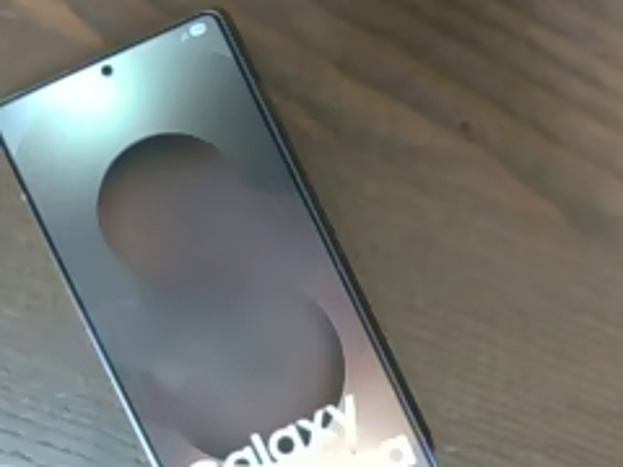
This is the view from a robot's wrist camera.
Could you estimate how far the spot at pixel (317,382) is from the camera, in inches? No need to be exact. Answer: 10
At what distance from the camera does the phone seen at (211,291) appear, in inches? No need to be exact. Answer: 10
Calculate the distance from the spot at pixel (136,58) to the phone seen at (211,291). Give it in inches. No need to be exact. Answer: 3
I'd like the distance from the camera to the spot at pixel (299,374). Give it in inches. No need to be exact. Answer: 10
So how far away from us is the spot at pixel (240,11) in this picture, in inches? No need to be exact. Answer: 11
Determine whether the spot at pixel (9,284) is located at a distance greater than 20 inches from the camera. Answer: nope
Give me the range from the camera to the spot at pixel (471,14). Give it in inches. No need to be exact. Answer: 11
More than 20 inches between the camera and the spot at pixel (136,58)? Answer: nope
